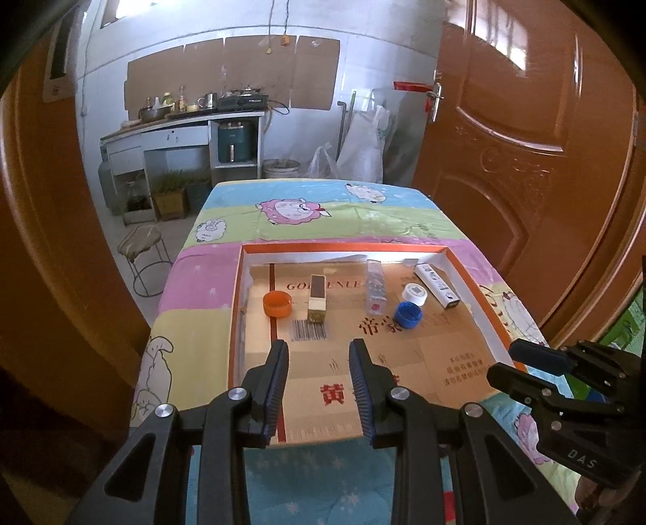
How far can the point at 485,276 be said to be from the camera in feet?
1.189

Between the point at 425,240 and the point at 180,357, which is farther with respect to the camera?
the point at 425,240

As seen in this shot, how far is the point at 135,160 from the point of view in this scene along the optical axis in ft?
3.903

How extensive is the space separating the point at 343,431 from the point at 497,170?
79.3 centimetres

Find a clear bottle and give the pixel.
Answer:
[376,292]

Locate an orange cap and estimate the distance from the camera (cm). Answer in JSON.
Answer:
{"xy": [277, 303], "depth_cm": 25.8}

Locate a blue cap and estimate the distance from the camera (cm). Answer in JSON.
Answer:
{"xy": [409, 315], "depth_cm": 26.4}

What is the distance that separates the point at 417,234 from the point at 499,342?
25.5 cm

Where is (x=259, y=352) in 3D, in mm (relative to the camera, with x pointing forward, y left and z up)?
(219, 57, -65)

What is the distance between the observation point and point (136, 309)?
0.207m

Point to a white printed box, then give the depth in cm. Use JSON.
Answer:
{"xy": [438, 286], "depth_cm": 30.2}

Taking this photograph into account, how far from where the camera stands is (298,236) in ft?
1.246

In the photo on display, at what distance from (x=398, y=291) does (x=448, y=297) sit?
0.067 meters

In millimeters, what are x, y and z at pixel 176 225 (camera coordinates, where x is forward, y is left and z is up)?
(1527, 1036, 404)

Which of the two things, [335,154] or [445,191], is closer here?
[445,191]

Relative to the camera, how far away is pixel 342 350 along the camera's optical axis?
0.231 meters

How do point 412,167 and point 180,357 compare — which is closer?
point 180,357

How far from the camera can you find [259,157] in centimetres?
144.6

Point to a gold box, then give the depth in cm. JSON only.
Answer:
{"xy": [317, 297], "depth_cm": 25.3}

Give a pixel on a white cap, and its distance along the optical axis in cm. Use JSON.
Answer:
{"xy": [416, 293], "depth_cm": 28.4}

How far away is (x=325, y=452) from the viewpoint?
16.4cm

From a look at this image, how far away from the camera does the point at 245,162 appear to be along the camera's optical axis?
1478 mm

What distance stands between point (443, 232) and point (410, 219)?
0.239 ft
